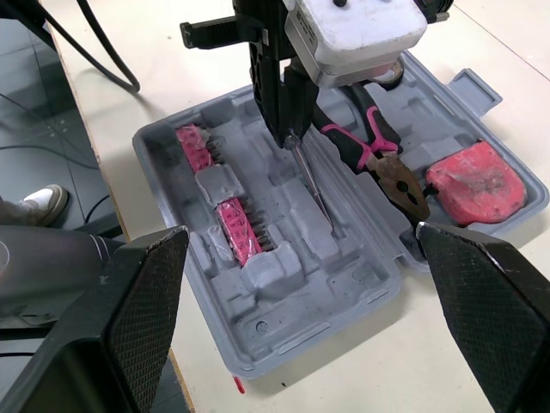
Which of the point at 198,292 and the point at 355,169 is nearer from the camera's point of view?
the point at 198,292

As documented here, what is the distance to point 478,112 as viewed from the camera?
0.26 metres

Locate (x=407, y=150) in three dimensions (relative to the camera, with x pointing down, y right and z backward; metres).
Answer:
(-0.045, 0.103, -0.260)

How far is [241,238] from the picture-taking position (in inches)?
8.86

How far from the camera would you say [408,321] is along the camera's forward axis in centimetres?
21.2

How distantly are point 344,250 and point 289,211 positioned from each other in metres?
0.05

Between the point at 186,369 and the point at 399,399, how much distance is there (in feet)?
0.42

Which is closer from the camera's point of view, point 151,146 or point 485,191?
point 485,191

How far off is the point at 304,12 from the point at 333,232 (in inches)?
5.77

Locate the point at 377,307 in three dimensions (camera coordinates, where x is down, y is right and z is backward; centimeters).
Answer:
(6.0, 6.2, -20.1)

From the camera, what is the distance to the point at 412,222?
0.23 meters

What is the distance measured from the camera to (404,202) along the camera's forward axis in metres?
0.23

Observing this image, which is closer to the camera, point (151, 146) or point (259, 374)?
point (259, 374)

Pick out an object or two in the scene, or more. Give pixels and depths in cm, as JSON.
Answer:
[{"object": "pink tape measure", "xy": [472, 177], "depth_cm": 23.5}]

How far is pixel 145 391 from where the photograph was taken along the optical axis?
0.222 ft

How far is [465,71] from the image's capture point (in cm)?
26.4

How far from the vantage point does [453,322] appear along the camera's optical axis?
3.32 inches

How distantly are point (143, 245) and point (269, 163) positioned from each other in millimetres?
191
